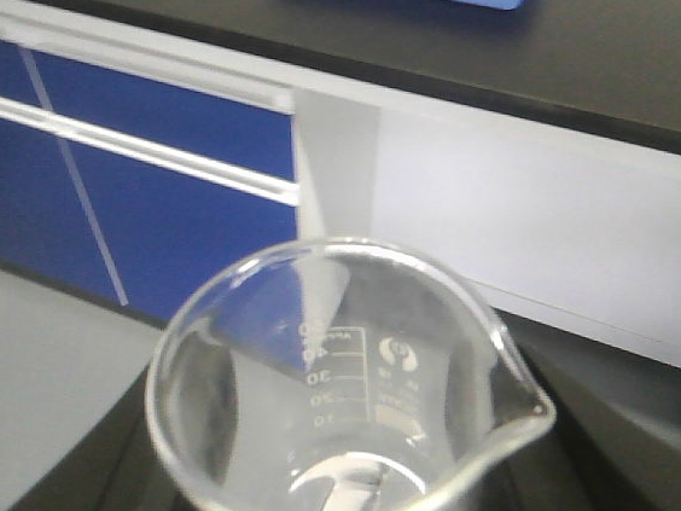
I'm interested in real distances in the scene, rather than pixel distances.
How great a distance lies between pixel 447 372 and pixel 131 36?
661 mm

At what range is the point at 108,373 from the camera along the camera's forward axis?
47.60 inches

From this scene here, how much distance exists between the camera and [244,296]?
11.8cm

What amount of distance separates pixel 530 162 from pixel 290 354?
3.223ft

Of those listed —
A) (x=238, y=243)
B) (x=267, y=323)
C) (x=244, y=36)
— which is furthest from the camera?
(x=238, y=243)

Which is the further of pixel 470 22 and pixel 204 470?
pixel 470 22

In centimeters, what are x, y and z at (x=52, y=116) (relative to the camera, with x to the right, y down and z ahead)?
(-41.9, -20.3, 87.1)

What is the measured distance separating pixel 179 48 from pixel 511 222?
0.724 metres

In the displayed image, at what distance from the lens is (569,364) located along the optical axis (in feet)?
4.156

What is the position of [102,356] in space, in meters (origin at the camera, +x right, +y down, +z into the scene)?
(-0.484, 0.206, 1.236)

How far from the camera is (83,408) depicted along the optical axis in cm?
116.0

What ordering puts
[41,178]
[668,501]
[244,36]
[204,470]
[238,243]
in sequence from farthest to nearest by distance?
[41,178] > [238,243] > [244,36] > [204,470] > [668,501]

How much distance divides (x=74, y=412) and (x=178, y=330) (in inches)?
46.71

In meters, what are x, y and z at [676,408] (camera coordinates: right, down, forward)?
(0.656, 0.299, 1.190)

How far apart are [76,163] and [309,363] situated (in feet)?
2.989

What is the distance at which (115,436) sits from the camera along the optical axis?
0.288 feet

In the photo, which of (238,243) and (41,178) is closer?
(238,243)

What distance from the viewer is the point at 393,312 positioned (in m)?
0.120

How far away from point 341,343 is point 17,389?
125.4cm

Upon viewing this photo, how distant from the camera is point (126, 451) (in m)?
0.085

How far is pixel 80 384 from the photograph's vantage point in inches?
47.04

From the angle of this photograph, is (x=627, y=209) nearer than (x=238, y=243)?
No

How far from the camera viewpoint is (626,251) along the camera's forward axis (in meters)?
1.089
